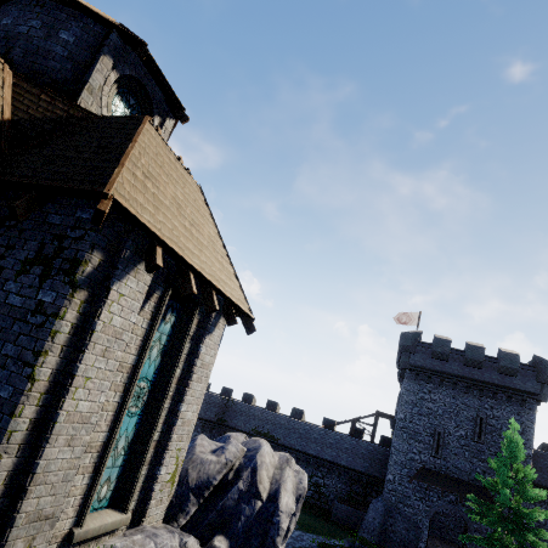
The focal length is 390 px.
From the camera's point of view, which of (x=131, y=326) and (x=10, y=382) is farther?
(x=131, y=326)

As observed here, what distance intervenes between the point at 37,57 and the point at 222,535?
13457mm

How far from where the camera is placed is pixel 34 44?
9819 millimetres

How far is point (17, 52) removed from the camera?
968cm

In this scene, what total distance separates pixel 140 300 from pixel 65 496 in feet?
11.4

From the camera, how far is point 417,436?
3232 cm

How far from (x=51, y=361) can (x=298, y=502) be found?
10.3m

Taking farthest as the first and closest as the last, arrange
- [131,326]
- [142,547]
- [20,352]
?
[142,547] > [131,326] > [20,352]

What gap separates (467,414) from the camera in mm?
32043

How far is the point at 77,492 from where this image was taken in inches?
269

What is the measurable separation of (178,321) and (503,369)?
31353mm

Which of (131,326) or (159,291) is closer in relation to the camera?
(131,326)

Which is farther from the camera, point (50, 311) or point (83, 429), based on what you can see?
point (83, 429)

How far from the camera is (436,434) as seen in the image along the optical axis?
105ft

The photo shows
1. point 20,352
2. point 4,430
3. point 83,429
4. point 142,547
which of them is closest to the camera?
point 4,430

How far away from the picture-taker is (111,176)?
6280 mm

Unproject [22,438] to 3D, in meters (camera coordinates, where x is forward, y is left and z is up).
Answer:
(5.57, 3.72, -2.43)

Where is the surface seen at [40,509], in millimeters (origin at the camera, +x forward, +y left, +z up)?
(5849, 3631, -3670)

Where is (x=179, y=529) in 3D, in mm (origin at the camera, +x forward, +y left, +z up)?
(9801, 2455, -6588)

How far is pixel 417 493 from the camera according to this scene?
101 ft

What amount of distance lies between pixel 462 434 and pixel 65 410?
110 ft

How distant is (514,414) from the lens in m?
31.2

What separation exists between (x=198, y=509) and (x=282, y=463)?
317 cm
